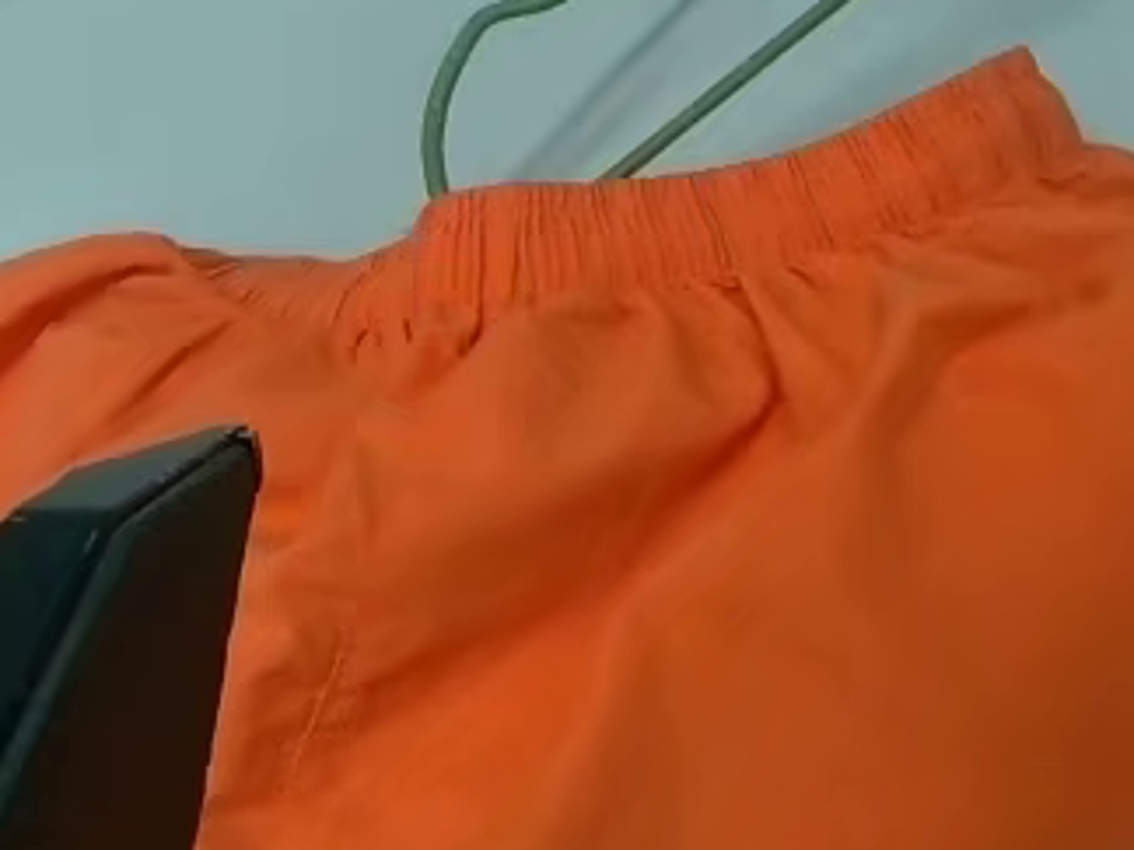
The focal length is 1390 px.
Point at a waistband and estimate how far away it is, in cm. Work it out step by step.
Location: (491, 246)
Edges: (290, 310), (1070, 113)
Apparent size = √((1070 - 290)² + (310 - 113)²) = 804 px
True size ≈ 17.6 cm
Depth = focal length · true size / apparent size = 1390 · 17.6 / 804 = 30.4 cm
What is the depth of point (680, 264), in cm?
30.3
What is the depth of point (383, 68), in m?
0.402
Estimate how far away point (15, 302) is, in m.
0.318
